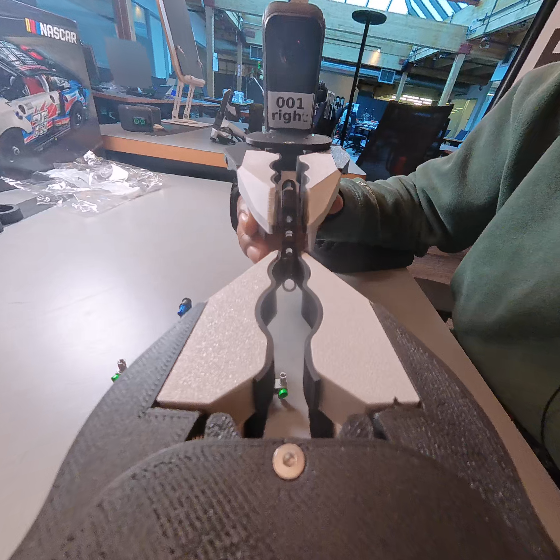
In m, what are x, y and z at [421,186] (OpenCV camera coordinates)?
(0.208, -0.136, 0.377)

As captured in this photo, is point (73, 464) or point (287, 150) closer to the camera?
point (73, 464)

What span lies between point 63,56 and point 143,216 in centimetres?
35.6

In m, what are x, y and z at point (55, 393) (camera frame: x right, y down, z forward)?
(-0.152, 0.077, 0.191)

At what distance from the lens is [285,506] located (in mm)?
45

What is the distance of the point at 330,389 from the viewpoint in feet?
0.223

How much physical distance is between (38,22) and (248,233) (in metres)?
0.585

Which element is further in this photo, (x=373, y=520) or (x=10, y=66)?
(x=10, y=66)

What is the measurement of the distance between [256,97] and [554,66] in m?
5.219

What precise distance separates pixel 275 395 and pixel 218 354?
5.75 inches

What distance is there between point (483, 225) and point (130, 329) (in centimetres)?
43.1

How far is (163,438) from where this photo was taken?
0.059m

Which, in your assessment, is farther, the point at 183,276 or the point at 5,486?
the point at 183,276

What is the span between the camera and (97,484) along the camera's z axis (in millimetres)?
52

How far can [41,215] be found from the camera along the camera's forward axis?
410mm

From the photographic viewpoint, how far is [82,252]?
1.120 feet

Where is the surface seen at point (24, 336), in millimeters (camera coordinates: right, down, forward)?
(-206, 46, 227)

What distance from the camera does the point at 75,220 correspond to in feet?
1.349

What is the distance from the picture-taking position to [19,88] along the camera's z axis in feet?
1.487

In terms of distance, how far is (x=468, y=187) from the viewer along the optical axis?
32.5cm

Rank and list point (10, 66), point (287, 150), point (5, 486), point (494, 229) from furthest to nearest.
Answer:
1. point (10, 66)
2. point (494, 229)
3. point (287, 150)
4. point (5, 486)

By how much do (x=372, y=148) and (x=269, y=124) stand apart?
1.194 m

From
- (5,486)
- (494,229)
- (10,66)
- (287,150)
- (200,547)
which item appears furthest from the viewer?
(10,66)
